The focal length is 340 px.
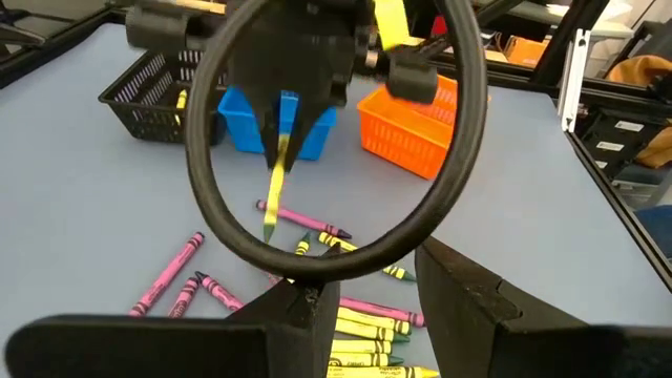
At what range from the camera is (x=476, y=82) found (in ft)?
0.221

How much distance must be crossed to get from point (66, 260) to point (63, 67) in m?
0.319

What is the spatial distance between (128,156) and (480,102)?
0.363 m

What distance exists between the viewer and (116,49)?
1.589 ft

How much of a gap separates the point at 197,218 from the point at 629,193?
133.0 centimetres

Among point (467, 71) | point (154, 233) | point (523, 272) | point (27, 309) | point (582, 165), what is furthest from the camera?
point (582, 165)

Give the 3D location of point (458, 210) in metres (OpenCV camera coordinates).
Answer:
(0.123, 0.019, 0.349)

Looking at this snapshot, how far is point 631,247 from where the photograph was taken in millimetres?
347

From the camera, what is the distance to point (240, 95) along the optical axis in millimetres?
355

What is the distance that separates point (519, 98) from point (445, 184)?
571mm

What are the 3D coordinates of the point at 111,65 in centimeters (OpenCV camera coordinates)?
(-30.7, -17.1, 45.4)

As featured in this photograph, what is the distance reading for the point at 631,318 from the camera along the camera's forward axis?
28.6 cm

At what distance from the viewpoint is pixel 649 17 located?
97.93 inches

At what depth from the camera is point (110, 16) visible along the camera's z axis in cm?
54.3

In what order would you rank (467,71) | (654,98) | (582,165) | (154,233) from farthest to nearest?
(654,98) → (582,165) → (154,233) → (467,71)

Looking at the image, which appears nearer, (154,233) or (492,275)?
(492,275)

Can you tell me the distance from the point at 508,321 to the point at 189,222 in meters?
0.286

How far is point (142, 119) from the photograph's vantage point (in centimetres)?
33.0

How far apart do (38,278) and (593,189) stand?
0.554 metres

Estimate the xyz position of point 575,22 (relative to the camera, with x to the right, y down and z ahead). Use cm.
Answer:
(34.8, -24.9, 49.4)

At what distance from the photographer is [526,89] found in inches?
22.43

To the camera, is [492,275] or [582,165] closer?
[492,275]

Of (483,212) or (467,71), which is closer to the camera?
(467,71)
